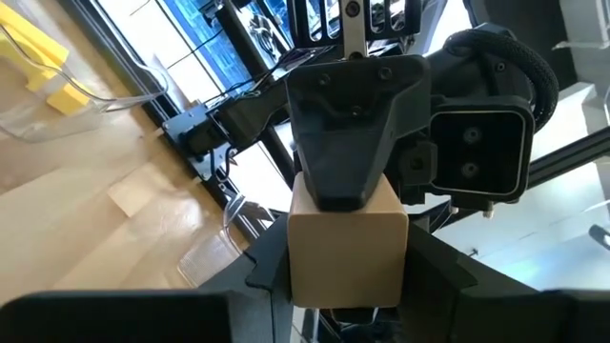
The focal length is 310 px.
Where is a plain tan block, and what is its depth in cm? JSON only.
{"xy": [346, 244], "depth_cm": 7.8}
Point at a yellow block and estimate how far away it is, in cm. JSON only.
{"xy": [20, 25], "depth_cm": 37.5}
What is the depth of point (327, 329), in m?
0.748
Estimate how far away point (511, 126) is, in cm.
17.0
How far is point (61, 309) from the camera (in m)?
0.035
